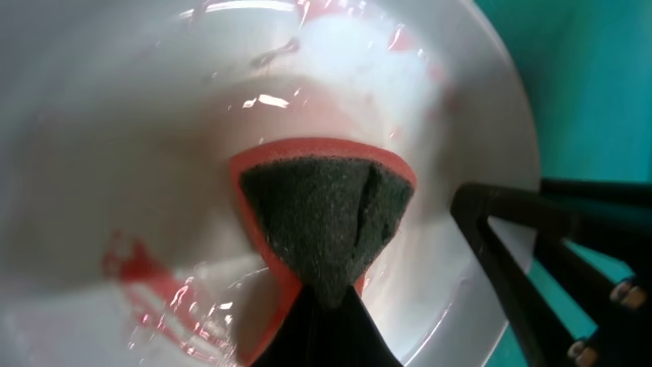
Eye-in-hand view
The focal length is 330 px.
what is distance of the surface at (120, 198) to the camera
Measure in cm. 9.3 centimetres
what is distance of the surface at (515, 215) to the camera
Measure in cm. 11.1 centimetres
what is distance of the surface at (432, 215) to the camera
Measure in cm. 13.0 centimetres
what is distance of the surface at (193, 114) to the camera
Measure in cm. 9.4 centimetres
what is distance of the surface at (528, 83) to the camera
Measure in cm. 14.1 centimetres
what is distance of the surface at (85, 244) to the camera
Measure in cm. 9.2 centimetres
